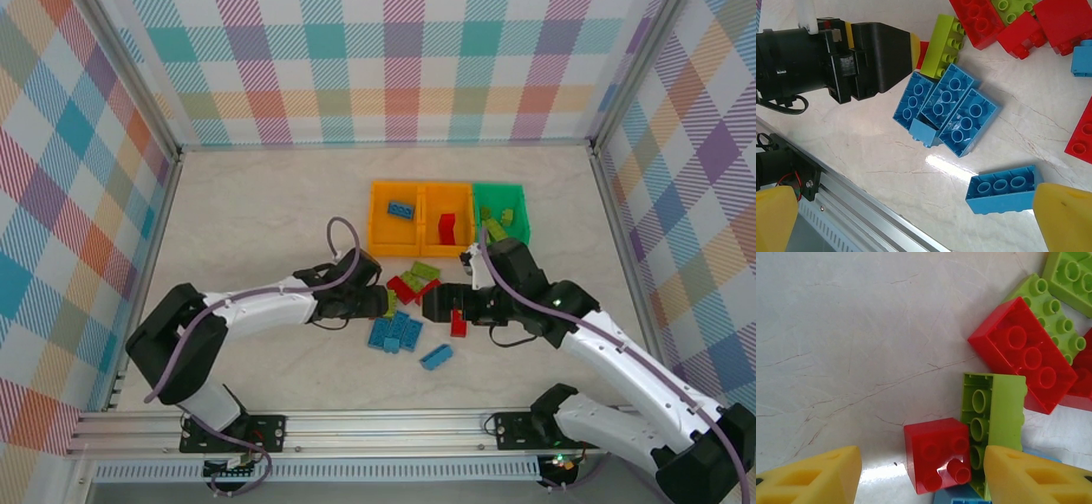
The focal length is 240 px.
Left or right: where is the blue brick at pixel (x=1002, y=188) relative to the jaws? right
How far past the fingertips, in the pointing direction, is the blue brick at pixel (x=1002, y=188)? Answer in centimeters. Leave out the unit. 8.8
